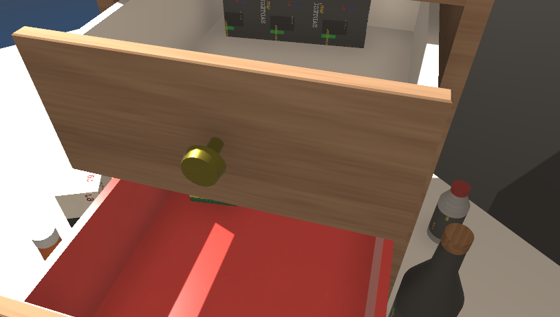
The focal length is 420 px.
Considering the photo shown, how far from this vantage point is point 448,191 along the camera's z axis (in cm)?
75.0

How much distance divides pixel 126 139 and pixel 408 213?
0.647 ft

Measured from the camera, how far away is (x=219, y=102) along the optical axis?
0.815 ft

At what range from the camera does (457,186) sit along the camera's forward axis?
0.73m

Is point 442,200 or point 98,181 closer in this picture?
point 98,181

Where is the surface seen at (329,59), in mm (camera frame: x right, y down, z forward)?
(55, -109, 464)

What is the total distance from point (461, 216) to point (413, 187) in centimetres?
56.0

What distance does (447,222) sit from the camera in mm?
761

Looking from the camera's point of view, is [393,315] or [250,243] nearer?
[250,243]

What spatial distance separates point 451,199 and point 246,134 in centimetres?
58.4

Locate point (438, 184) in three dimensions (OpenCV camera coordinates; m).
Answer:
(0.347, 0.057, 0.922)

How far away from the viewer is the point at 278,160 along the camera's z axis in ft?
0.87

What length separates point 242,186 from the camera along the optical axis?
293mm

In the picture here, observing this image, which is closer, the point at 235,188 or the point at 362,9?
the point at 235,188

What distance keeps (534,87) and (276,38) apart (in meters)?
0.58

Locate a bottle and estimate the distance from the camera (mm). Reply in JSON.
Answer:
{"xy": [434, 282], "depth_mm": 489}

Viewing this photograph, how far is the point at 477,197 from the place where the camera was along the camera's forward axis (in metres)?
1.02

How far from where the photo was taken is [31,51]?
0.26 metres
